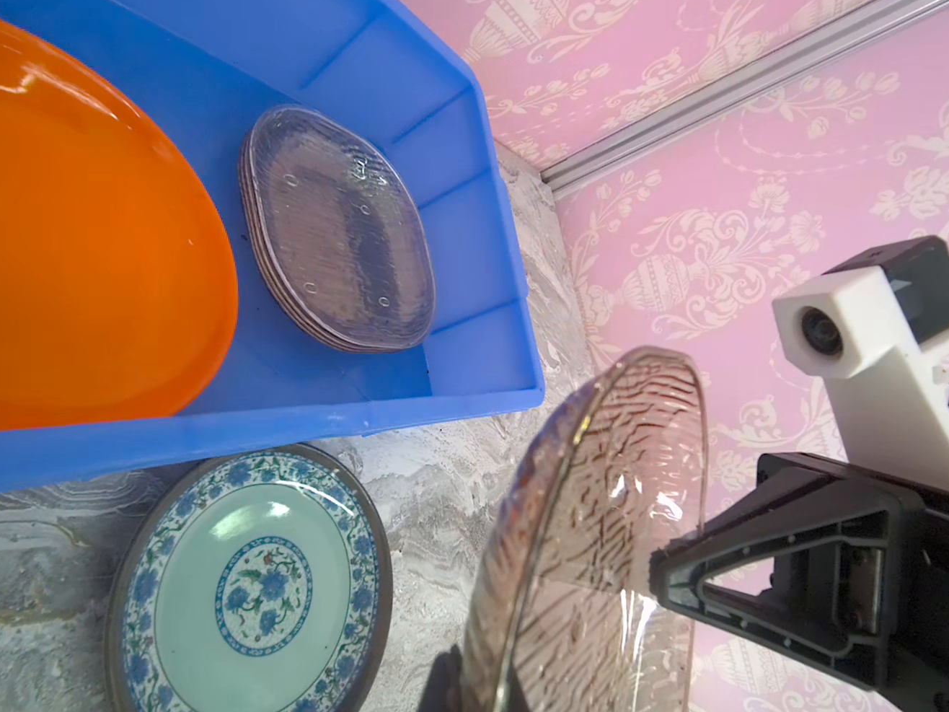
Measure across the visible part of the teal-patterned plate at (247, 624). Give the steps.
Actual span ≈ 14.7 cm
Edge pixels: (107, 621), (389, 621)
Span in the image = 389 - 107 = 282 px
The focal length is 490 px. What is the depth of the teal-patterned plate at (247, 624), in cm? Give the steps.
Depth = focal length · actual span / span in the image = 490 · 14.7 / 282 = 25.5 cm
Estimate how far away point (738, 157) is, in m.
0.681
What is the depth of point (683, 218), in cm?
72.5
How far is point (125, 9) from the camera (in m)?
0.249
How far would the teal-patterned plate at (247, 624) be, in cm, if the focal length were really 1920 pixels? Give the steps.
Depth = focal length · actual span / span in the image = 1920 · 14.7 / 282 = 100.1 cm
